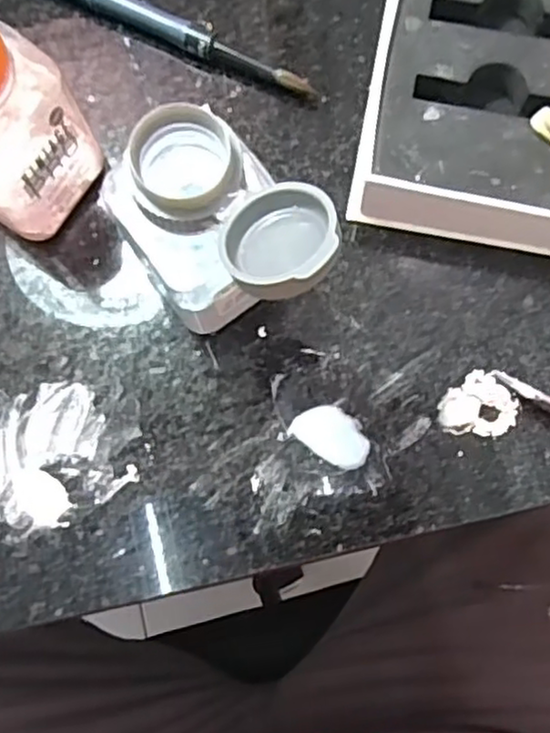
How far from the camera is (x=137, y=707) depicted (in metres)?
0.510

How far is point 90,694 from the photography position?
0.508 metres

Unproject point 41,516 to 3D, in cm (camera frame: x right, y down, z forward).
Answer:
(-7.6, 5.0, 22.4)

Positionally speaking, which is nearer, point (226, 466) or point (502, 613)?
point (226, 466)

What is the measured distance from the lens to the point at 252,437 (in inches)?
8.98

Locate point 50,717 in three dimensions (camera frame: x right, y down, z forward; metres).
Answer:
(-0.168, 0.264, 0.494)

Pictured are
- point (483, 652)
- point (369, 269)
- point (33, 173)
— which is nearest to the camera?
point (33, 173)

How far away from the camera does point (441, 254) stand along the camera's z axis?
24.0 centimetres

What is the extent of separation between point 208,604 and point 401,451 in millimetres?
745

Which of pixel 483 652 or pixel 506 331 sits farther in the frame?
pixel 483 652

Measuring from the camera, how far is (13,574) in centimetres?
22.0

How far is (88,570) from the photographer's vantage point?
0.219 m

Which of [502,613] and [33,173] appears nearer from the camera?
[33,173]

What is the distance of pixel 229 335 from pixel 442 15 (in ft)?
0.410

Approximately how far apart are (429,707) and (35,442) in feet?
1.079

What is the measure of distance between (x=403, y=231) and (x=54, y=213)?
4.58 inches

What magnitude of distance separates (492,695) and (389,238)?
327 mm

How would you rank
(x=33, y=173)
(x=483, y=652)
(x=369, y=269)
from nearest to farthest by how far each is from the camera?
(x=33, y=173), (x=369, y=269), (x=483, y=652)

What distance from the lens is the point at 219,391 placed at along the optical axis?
9.14 inches

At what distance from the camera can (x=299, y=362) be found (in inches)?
9.19

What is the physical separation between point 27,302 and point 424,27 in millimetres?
157

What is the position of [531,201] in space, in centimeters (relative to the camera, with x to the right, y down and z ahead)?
(8.0, -5.0, 21.8)

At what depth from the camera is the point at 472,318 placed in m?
0.235
